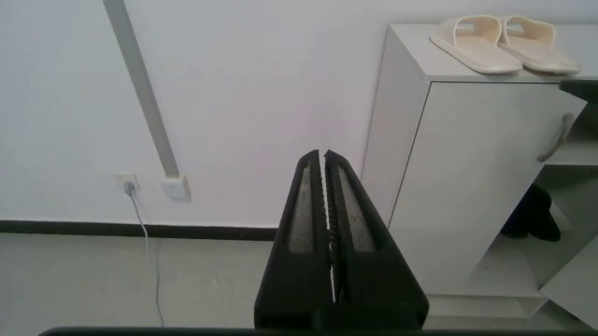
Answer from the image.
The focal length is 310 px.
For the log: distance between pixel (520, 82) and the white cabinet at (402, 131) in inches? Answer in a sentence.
The straight-line distance between pixel (520, 82) and the white cabinet at (402, 131) is 7 inches.
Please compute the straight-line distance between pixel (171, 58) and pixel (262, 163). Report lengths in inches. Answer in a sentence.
distance from pixel (171, 58) to pixel (262, 163) is roughly 13 inches
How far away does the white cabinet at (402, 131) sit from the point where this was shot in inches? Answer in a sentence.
The white cabinet at (402, 131) sits 21 inches from the camera.
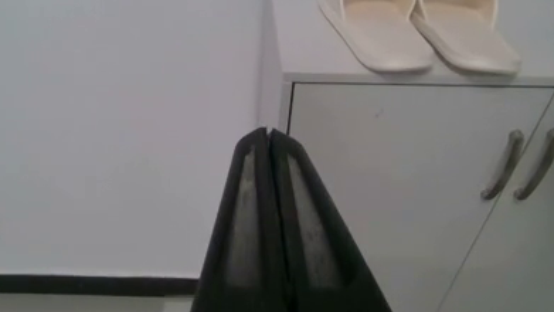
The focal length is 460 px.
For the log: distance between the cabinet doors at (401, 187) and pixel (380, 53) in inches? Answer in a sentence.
The straight-line distance between the cabinet doors at (401, 187) and pixel (380, 53) is 6 inches.
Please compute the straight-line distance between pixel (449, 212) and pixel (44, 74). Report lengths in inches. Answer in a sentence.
distance from pixel (449, 212) to pixel (44, 74) is roughly 23 inches
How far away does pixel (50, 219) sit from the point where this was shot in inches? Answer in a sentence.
Pixel (50, 219) sits 33 inches from the camera.
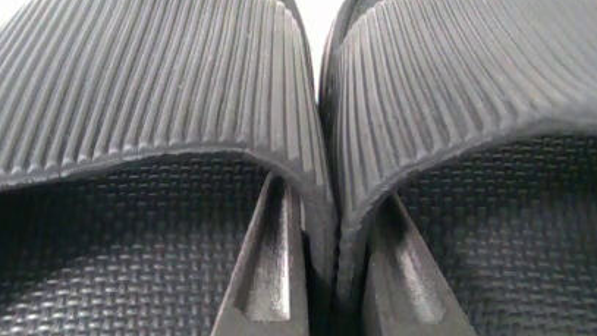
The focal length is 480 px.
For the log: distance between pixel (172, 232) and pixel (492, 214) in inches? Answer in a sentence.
The straight-line distance between pixel (172, 232) and pixel (492, 214) is 3 inches.
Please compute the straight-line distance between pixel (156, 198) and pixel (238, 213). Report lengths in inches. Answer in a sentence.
distance from pixel (156, 198) to pixel (238, 213) is roughly 1 inch
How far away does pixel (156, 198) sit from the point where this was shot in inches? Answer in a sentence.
Pixel (156, 198) sits 5 inches from the camera.
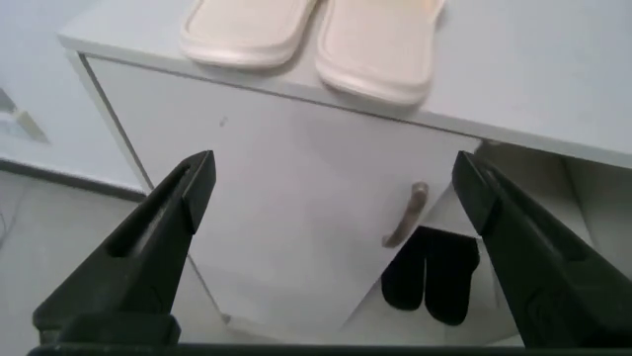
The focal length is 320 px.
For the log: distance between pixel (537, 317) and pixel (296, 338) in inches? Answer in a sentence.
The straight-line distance between pixel (537, 317) and pixel (296, 338) is 30 inches.
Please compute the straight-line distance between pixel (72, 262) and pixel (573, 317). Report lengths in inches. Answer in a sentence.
distance from pixel (72, 262) to pixel (573, 317) is roughly 42 inches
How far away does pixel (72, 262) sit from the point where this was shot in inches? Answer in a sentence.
Pixel (72, 262) sits 33 inches from the camera.
